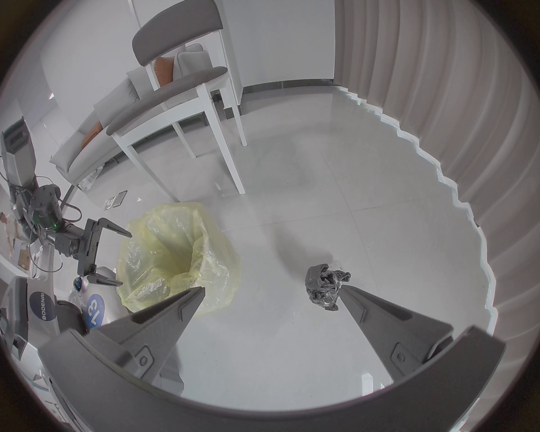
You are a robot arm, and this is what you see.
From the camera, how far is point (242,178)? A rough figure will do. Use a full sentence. Along the camera's viewing axis, point (242,178) is 0.66m out.
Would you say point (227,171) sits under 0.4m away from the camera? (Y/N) N
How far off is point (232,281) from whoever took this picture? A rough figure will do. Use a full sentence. In camera coordinates, point (232,281) has a depth of 0.25m.
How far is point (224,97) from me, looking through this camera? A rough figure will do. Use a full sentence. The camera is separated from point (224,97) by 0.92m.
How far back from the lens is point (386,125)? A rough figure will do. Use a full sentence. In this image, the depth of point (386,125) is roughly 0.78m.
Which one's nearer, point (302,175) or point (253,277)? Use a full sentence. Looking at point (302,175) and point (253,277), what sits nearer the lens is point (253,277).
